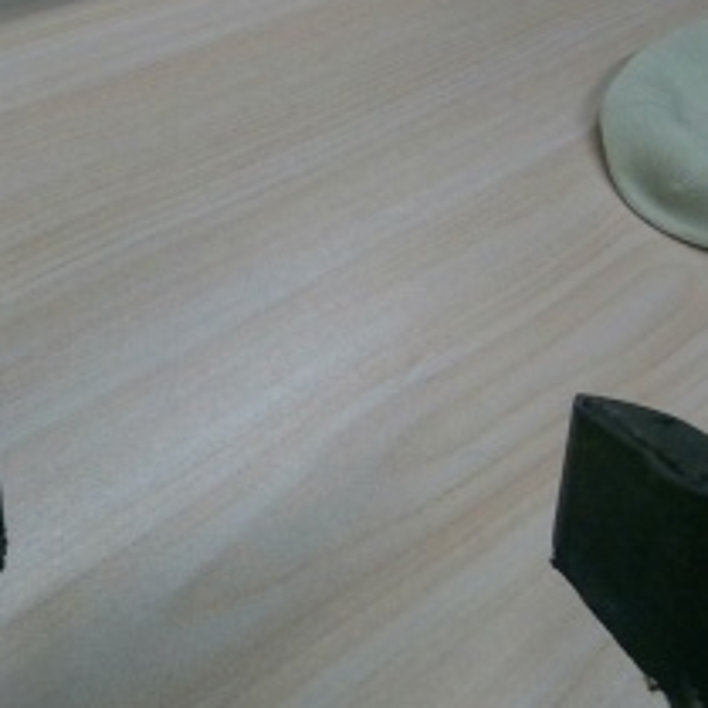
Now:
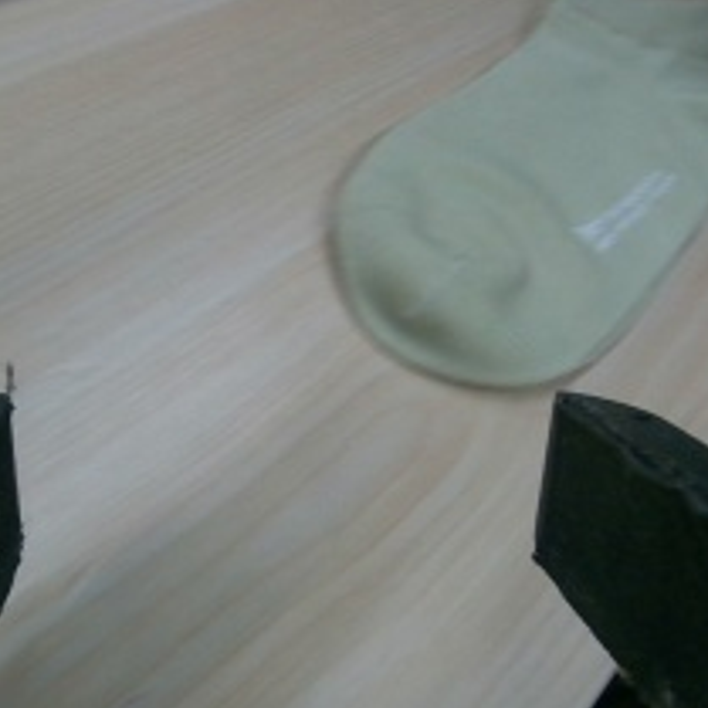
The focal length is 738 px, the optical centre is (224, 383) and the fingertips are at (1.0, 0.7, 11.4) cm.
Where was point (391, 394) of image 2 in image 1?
[657, 256]
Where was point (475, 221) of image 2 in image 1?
out of view
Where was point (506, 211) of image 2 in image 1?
out of view
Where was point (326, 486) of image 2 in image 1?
[607, 319]
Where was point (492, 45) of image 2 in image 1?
out of view
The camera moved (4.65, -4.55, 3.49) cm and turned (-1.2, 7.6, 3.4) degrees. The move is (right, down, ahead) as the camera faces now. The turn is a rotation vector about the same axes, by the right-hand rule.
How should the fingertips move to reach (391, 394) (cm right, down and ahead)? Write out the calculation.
In image 1: (657, 256)
Lens distortion: small
Corrected for the turn = (657, 256) rotated by (1.2, -7.6, -3.4) degrees = (528, 227)
Shift in y = 227 - 394 = -167 px
Pixels from centre = 227 - 383 = -156 px
Depth = (focal length × move down - pixels from centre × move ahead) / shift = (738 × (-4.55) - (-156) × 3.49) / (-167) = (-3357.9 - (-544.44)) / (-167) = -2813.46 / (-167) = 16.8 cm
Right of the camera = (x - centre x) × depth / focal length = (391 - 224) × 16.8 / 738 = 3.8 cm
Down from the camera = (y - centre y) × depth / focal length = (394 - 383) × 16.8 / 738 = 0.3 cm
Offset = (right, down, depth) - fingertips = (3.8, 0.3, 16.8) - (1.0, 0.7, 11.4) = (2.8, -0.4, 5.4) cm
If I closed now, would that point be between the fingertips? no
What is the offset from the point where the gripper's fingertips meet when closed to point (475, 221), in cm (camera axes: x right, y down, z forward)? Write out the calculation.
In image 1: out of view, so can't triangulate
Depth ≈ 19.8 cm
Right of the camera = (x - centre x) × depth / focal length = (475 - 224) × 19.8 / 738 = 6.7 cm
Down from the camera = (y - centre y) × depth / focal length = (221 - 383) × 19.8 / 738 = -4.3 cm
Offset = (right, down, depth) - fingertips = (6.7, -4.3, 19.8) - (1.0, 0.7, 11.4) = (5.7, -5.0, 8.4) cm
If I closed now, would that point be between the fingertips? no
